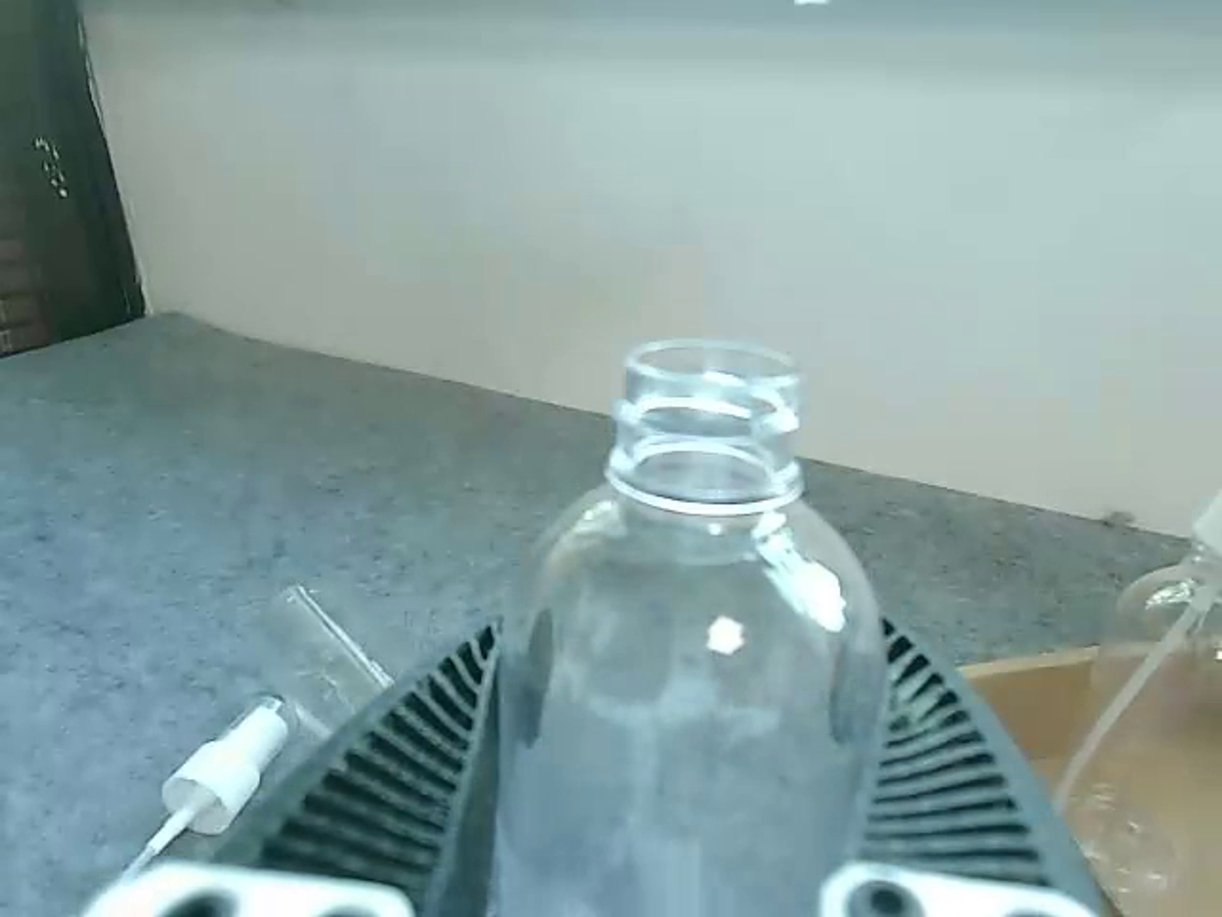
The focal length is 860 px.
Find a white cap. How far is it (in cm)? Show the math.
Position in the image: (218, 778)
Edge pixels: (211, 741), (257, 787)
Size in the image = √((257 − 211)² + (787 − 741)²) = 65 px
True size ≈ 2.0 cm
Depth = focal length × true size ÷ size in the image = 860 × 2.0 ÷ 65 = 26.5 cm
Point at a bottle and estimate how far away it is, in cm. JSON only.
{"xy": [694, 667], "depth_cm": 9.4}
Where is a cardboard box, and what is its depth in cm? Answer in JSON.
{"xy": [1037, 692], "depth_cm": 27.6}
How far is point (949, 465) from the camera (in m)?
0.47
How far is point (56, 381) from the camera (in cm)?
59.3
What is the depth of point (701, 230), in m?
0.48
